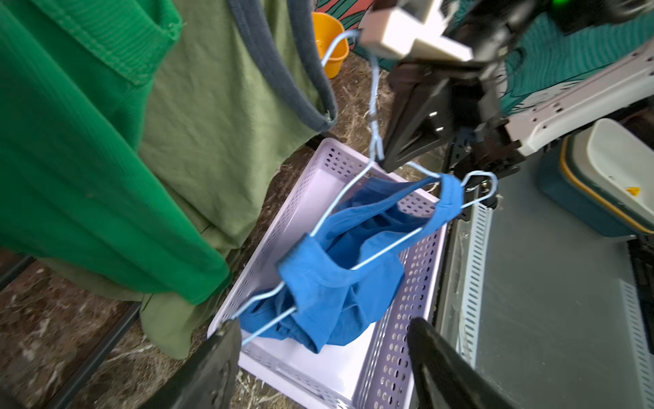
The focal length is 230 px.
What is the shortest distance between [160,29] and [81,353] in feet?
1.349

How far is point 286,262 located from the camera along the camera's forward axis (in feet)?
0.728

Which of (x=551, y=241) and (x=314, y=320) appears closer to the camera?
(x=314, y=320)

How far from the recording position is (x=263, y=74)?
6.64 inches

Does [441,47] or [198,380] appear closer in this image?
[198,380]

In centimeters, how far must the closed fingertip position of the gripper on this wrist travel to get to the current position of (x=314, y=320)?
24.0

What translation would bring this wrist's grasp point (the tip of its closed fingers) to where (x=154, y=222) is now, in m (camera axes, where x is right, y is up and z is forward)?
(-0.125, 0.034, 0.076)

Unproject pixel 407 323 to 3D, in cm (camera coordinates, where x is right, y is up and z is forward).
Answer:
(13.1, -17.8, 34.9)

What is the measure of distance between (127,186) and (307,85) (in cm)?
14.4

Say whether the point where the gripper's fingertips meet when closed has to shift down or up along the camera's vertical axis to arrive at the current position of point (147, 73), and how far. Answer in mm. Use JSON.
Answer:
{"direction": "up", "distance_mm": 106}

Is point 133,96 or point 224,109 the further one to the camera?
point 224,109

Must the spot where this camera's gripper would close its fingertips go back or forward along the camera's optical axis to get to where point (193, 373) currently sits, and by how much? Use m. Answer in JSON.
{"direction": "back", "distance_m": 0.030}

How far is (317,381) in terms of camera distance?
1.110 ft

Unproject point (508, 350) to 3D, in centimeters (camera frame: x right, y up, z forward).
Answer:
(33.9, -25.7, 41.5)

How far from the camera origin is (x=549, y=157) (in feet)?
1.943

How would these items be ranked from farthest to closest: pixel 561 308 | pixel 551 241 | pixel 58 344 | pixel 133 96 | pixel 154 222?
pixel 551 241
pixel 561 308
pixel 58 344
pixel 154 222
pixel 133 96

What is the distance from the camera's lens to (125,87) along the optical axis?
0.107 meters

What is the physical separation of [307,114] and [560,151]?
0.704m

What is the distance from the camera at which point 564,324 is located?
45.8 centimetres

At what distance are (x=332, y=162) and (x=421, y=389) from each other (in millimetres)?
391

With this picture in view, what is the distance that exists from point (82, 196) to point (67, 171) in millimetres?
37

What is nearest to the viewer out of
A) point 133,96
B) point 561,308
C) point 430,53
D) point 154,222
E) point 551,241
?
point 133,96

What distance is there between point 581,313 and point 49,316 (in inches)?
36.49

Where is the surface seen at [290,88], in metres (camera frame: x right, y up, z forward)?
(-0.024, 0.080, 0.179)

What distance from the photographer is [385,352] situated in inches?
14.07

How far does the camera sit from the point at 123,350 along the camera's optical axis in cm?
31.1

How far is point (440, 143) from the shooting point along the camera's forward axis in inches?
8.93
